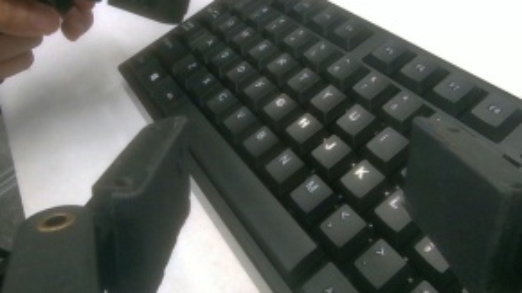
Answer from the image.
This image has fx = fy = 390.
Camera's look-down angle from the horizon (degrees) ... 52
